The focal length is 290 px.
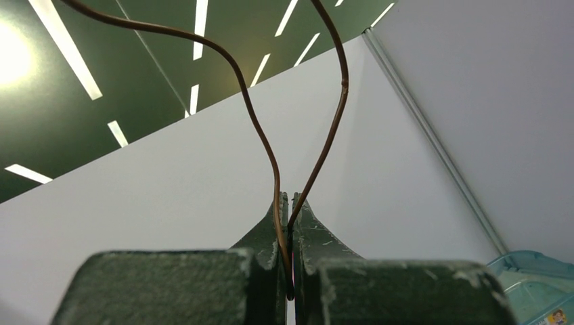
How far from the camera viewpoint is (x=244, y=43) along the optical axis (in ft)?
8.184

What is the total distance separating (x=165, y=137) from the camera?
75.5 cm

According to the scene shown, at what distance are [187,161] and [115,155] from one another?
0.169m

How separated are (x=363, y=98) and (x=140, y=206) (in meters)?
0.720

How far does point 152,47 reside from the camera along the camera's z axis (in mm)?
2098

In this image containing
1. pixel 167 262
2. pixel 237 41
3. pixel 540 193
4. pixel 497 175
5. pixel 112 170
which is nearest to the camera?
pixel 167 262

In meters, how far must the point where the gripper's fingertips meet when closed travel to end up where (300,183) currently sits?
0.684

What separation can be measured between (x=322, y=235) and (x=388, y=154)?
2.959 feet

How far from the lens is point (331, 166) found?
0.874 metres

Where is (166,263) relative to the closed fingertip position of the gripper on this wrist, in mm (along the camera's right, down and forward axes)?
(-16, -6, -112)

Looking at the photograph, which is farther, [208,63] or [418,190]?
[208,63]

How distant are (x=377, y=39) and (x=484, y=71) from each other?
1.167 feet

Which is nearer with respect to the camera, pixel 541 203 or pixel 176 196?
pixel 176 196

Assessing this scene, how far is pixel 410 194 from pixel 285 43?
215.1 cm

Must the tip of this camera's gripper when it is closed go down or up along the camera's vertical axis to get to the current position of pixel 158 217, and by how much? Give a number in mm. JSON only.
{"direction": "down", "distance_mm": 117}

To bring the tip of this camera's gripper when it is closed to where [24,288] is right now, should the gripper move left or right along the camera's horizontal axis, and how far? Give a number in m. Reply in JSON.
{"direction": "left", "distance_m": 0.029}

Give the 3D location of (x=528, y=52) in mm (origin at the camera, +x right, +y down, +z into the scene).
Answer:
(558, -259, 679)

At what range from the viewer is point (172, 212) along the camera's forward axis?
0.733 m

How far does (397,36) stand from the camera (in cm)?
93.1

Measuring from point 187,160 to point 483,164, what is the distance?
0.892 meters

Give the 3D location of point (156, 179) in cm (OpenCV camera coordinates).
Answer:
(-34.1, 4.2, 73.5)

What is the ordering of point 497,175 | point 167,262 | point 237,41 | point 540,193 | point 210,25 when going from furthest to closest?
point 237,41, point 210,25, point 497,175, point 540,193, point 167,262

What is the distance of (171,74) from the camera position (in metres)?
2.205

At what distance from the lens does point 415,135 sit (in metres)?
0.990

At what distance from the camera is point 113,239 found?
68.6cm

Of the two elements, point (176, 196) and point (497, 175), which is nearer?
point (176, 196)

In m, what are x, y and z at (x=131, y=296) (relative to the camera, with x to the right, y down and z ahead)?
(-0.017, 0.014, 0.031)
